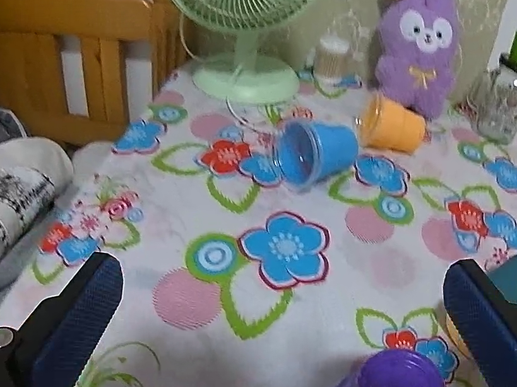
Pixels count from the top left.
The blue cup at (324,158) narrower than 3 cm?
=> no
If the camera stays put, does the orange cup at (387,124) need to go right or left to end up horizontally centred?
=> left
